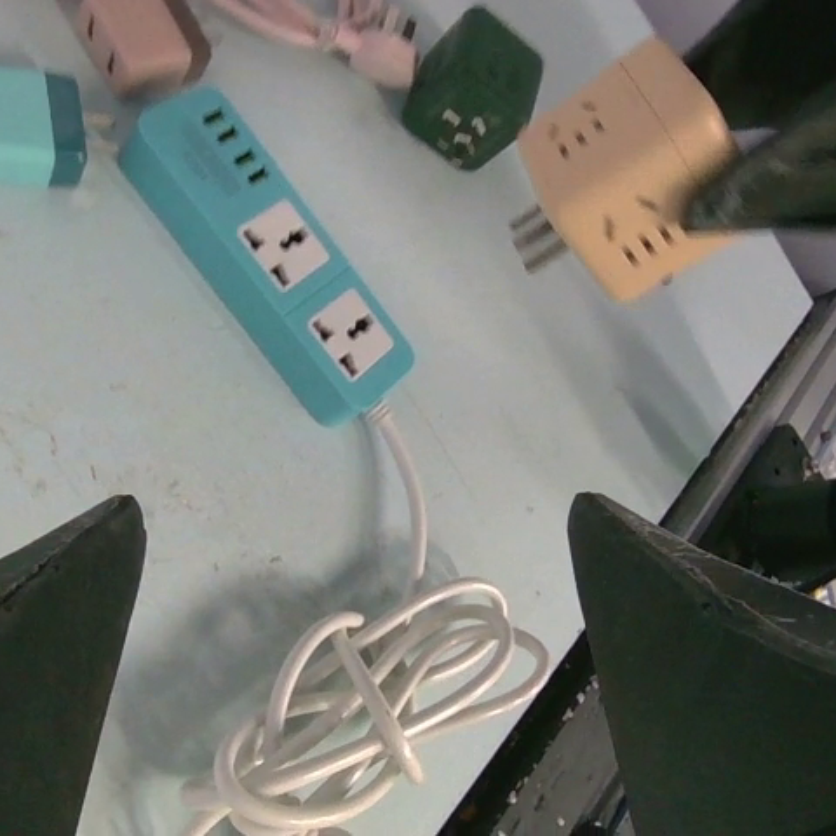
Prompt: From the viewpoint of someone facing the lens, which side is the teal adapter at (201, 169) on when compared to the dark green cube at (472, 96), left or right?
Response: right

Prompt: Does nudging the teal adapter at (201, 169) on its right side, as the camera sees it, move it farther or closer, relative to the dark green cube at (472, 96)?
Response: farther

